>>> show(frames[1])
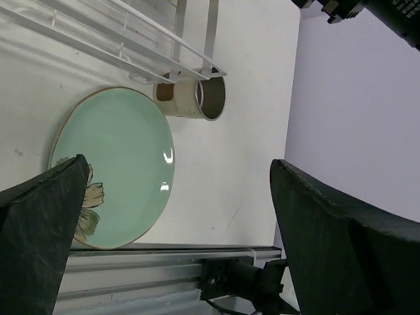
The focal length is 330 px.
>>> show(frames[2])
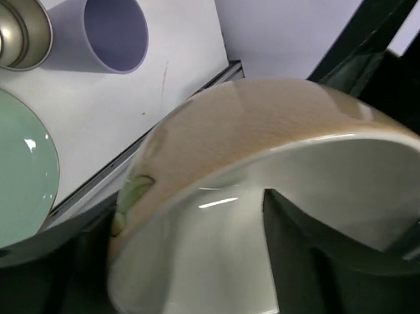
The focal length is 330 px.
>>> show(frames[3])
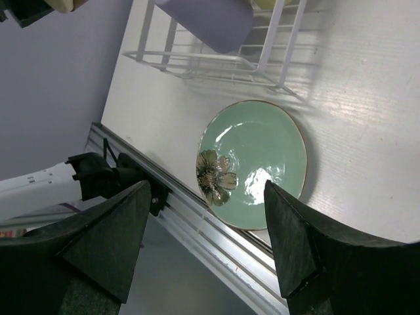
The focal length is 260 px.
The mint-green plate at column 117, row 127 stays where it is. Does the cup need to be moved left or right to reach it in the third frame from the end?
Left
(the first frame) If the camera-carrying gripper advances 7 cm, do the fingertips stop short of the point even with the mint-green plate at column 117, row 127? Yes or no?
Yes
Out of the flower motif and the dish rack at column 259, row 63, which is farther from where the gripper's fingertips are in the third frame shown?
The flower motif
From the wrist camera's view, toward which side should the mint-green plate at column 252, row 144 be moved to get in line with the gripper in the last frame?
Left
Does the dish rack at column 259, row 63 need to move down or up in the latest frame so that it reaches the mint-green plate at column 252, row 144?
Down
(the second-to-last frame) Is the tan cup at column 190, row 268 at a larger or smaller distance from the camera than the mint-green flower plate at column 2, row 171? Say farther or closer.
Closer
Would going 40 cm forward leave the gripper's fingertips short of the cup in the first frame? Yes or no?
No
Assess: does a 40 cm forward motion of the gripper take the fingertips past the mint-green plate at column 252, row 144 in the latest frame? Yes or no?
Yes
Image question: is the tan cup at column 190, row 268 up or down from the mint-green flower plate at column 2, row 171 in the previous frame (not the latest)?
Down
